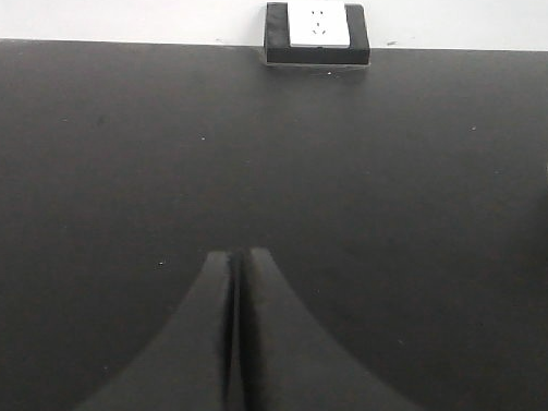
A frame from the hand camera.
### How wide does the hand have to open to take the wall socket at (318, 23)? Answer in a sentence.
I'd put it at 8.5 centimetres.

### So how far away from us is the wall socket at (318, 23) in this picture? Tell me briefly.
Approximately 78.2 centimetres.

